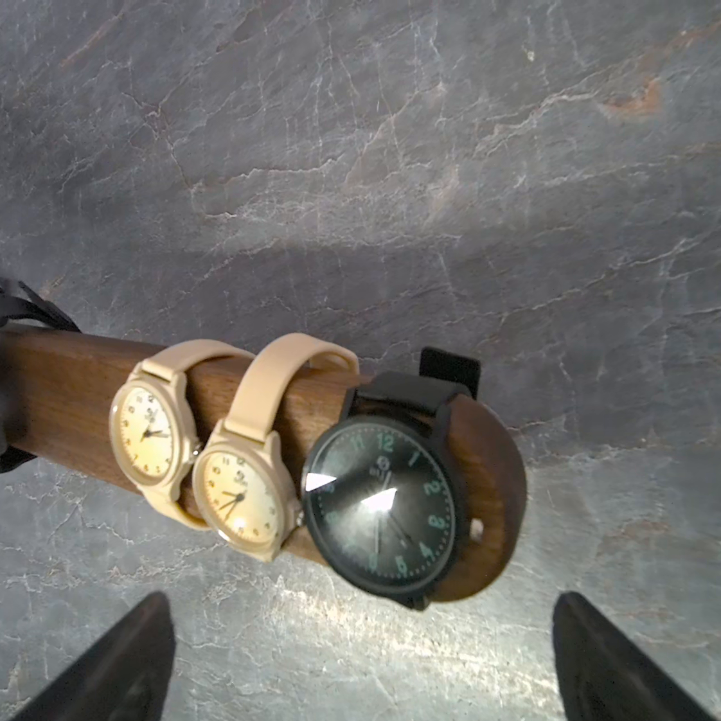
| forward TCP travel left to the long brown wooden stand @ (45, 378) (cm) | 8 |
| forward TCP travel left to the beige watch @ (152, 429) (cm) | 5 |
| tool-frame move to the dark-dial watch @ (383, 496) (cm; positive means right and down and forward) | (+1, -2, +1) |
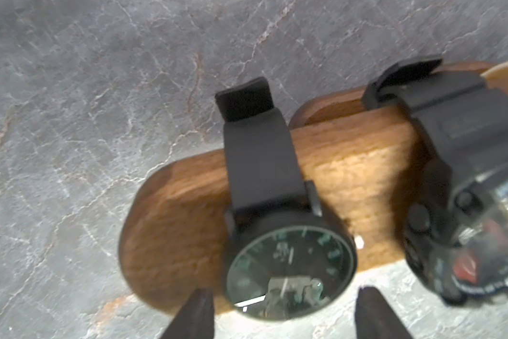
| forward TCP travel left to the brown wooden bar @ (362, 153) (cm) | 2 |
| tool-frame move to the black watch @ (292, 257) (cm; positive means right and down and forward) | (+0, -2, +0) |
